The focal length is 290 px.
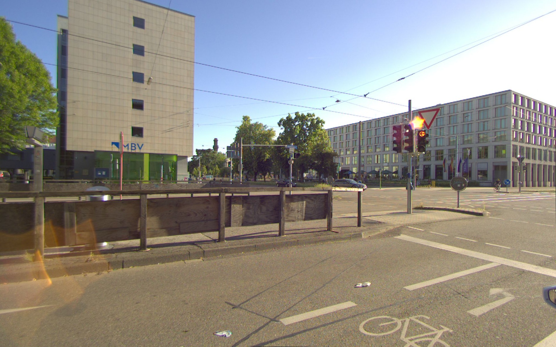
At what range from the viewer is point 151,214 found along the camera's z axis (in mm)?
5154

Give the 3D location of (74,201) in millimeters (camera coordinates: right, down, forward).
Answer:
(-3291, 405, 4573)

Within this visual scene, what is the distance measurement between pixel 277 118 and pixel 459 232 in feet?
199

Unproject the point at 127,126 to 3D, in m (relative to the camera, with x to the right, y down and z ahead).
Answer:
(-18.83, -5.86, 35.18)

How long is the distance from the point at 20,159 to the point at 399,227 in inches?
2808

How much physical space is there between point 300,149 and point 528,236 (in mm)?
57028

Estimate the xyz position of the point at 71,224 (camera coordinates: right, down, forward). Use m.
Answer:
(-3.30, 0.75, 4.51)

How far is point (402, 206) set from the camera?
1358cm

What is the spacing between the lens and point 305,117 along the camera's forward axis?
6683 cm

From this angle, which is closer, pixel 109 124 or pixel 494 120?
pixel 109 124

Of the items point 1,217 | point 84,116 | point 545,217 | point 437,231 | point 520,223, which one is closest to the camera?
point 1,217

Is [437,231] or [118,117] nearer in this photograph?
[437,231]

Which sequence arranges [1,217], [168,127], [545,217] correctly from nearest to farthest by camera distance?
1. [1,217]
2. [545,217]
3. [168,127]

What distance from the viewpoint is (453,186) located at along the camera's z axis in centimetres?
1326

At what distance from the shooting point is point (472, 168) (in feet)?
250

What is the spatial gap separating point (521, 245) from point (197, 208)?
7.21m

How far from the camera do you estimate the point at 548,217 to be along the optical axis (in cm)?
1065

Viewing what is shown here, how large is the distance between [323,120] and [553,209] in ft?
185

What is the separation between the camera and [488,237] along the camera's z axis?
7182 millimetres

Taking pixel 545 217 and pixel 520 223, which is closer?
pixel 520 223

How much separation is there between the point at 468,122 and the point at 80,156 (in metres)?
87.6

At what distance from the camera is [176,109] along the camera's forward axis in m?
38.1

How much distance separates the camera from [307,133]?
66225 mm
